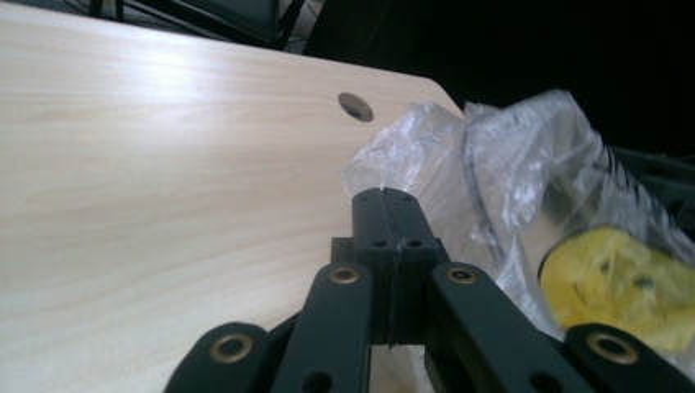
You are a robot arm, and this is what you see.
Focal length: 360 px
Which has the lower depth value, the spot at (89,343) or the spot at (231,210)?
Answer: The spot at (89,343)
What's the spatial distance between the spot at (120,140) and the spot at (231,210)?
Answer: 8.7 cm
From the camera, how far is the spot at (120,140)?
Answer: 23.9 cm
please estimate depth for the spot at (576,53)
Answer: 99.2 cm
Where along the depth axis is the spot at (526,25), counting from the camera?
Answer: 106.9 cm
